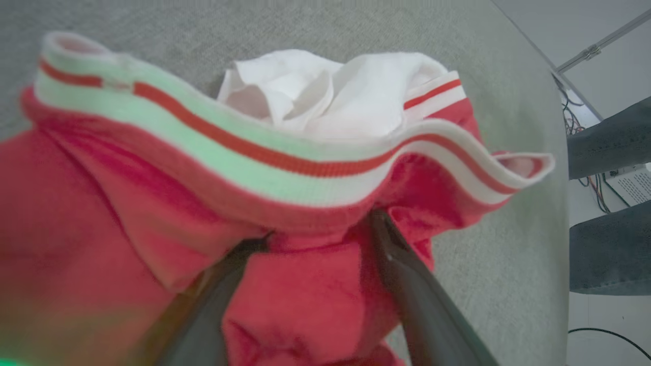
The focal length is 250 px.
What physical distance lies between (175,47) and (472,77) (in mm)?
190

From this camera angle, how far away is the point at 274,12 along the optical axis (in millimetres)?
131

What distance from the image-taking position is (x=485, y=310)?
0.130 metres

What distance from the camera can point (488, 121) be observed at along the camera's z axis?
17.7 cm

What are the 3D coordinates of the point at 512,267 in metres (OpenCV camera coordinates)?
(0.114, 0.056, 0.148)

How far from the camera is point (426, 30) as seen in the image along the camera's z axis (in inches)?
6.96

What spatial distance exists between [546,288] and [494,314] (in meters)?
0.060

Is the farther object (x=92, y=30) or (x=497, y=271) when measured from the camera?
(x=497, y=271)

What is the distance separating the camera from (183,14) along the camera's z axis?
0.113 m

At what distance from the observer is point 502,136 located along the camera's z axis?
0.181 m

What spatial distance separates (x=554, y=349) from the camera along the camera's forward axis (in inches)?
5.90

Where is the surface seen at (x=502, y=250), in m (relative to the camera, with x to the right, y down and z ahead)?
(0.107, 0.045, 0.147)

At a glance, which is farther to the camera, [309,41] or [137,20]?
[309,41]

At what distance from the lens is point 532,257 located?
15.8 cm

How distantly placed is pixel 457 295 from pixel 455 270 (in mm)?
12

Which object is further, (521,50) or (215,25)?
(521,50)

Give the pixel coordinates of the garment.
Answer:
(305, 162)
